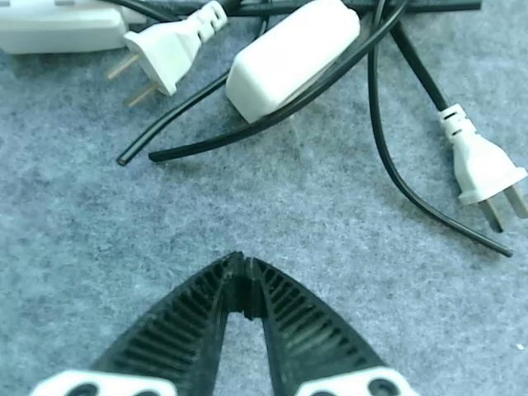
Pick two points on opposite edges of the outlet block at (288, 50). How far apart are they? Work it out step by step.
True size ≈ 2.3 cm
Endpoints: (272, 28), (312, 83)
Apparent size = √((312 - 272)² + (83 - 28)²) = 68 px
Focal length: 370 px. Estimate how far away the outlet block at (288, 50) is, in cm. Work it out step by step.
Depth = focal length · true size / apparent size = 370 · 2.3 / 68 = 12.5 cm
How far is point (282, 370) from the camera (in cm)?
8.0
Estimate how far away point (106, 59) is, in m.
0.154
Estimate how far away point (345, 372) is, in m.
0.080
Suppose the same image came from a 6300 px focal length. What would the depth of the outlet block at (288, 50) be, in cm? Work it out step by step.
Depth = focal length · true size / apparent size = 6300 · 2.3 / 68 = 213.1 cm
